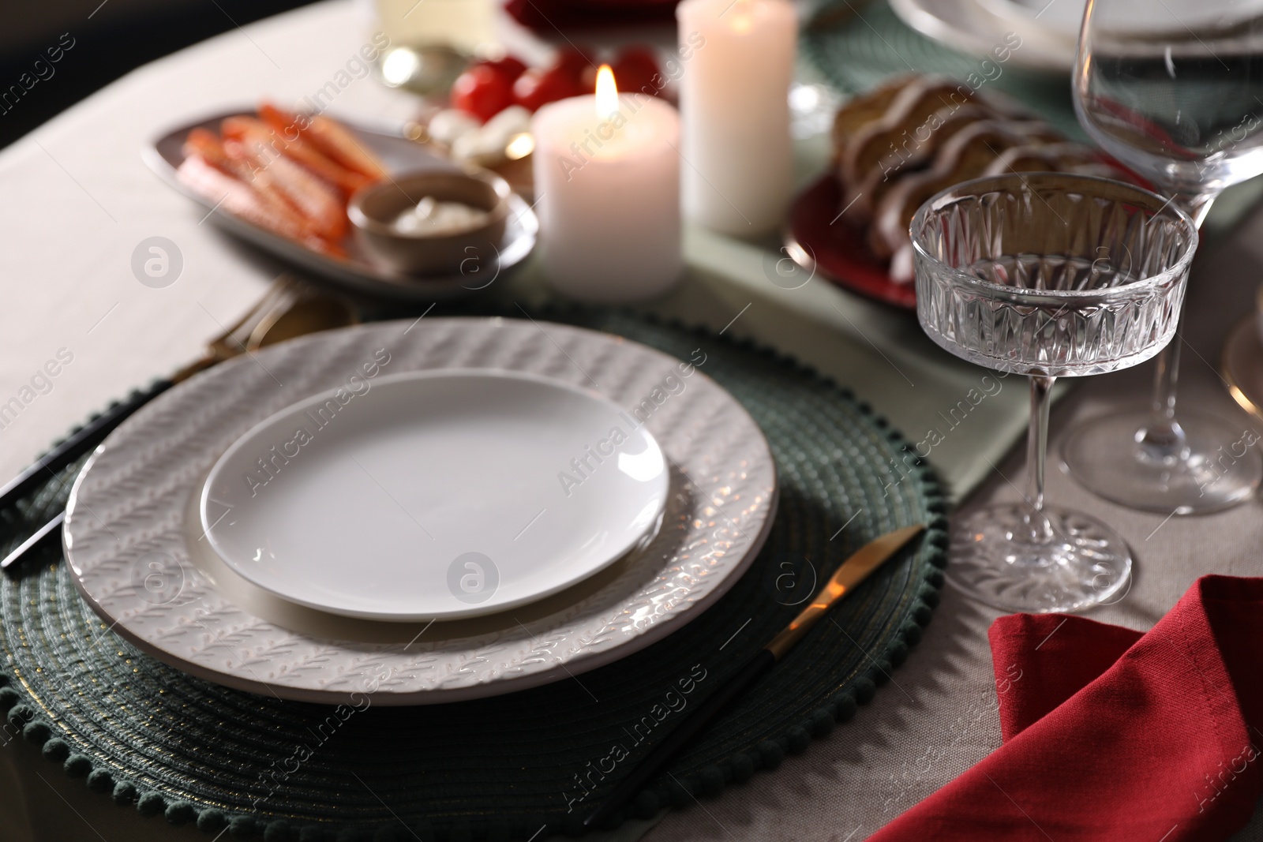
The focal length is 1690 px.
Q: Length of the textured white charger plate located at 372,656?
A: 27.0 cm
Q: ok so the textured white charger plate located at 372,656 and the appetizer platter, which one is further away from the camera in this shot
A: the appetizer platter
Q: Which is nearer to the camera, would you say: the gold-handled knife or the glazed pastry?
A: the gold-handled knife
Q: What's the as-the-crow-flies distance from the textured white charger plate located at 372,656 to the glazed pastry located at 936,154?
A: 43.3 cm
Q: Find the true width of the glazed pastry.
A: 10.6 cm
